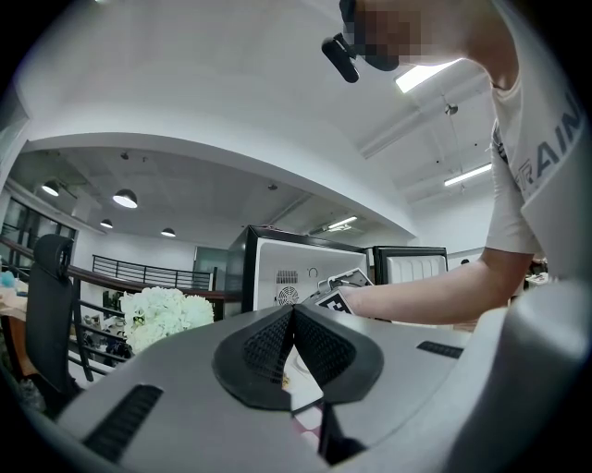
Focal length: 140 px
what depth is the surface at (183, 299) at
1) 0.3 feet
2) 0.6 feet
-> 2
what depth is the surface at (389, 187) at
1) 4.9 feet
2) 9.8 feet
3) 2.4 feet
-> 2
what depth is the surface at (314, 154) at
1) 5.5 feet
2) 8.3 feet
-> 1
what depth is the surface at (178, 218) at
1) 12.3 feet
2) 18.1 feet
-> 1
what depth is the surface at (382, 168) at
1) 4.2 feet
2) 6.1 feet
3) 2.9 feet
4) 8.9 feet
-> 4
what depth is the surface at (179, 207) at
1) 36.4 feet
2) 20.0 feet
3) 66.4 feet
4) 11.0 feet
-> 4
